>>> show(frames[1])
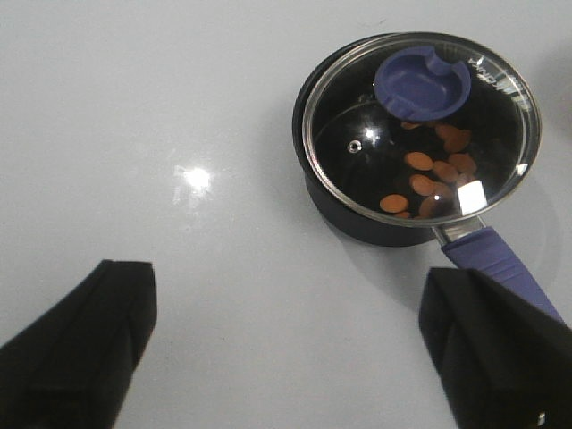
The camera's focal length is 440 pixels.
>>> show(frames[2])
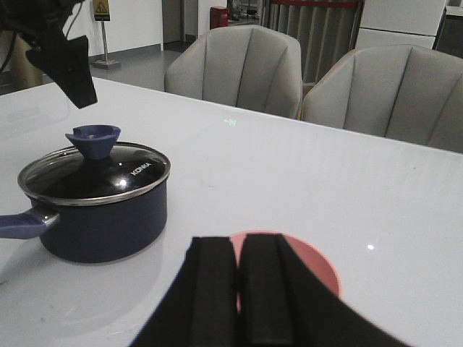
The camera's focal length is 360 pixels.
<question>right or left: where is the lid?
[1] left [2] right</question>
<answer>1</answer>
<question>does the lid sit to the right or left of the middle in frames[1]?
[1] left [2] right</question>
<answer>2</answer>
